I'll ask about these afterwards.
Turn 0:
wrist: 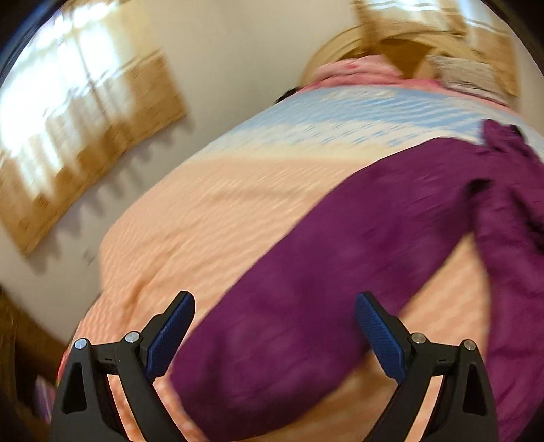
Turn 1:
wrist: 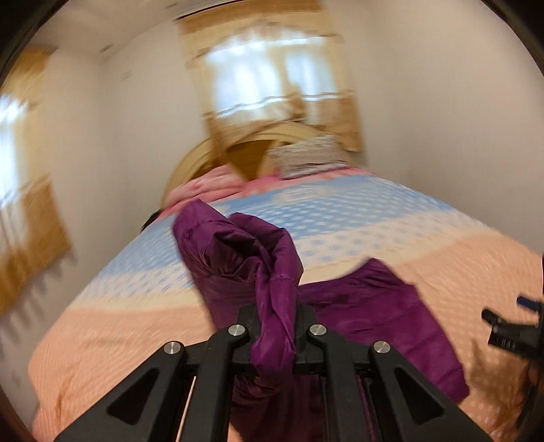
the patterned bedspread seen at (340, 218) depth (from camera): 28.2 inches.
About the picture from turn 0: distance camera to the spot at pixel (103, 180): 38.4 inches.
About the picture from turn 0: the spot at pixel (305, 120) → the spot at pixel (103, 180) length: 48.7 inches.
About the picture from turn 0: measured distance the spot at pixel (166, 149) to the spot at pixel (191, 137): 9.6 inches.
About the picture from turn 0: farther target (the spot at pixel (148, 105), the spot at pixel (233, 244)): The spot at pixel (148, 105).
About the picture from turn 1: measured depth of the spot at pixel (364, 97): 62.4 inches.
